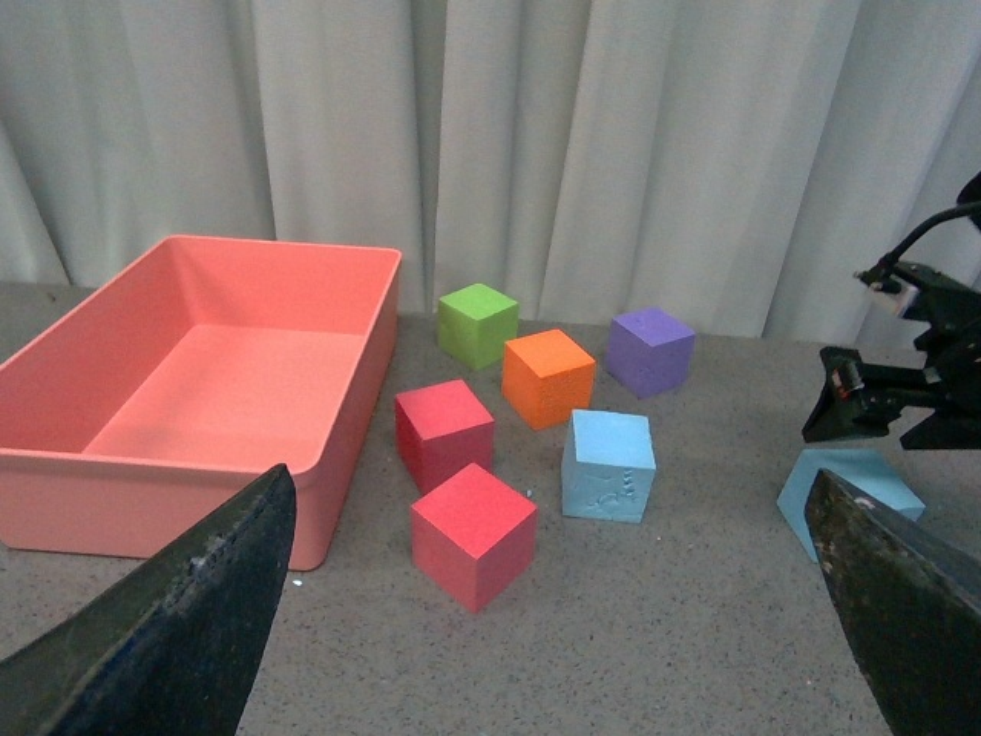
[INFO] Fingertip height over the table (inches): 11
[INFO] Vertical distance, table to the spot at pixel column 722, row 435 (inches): 0
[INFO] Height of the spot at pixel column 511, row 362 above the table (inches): 2
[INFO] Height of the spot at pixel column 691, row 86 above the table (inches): 10
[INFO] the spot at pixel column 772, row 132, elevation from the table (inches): 9
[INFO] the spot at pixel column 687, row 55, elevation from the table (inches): 11
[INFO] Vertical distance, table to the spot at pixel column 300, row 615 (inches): 0
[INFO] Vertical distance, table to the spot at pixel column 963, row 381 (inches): 6
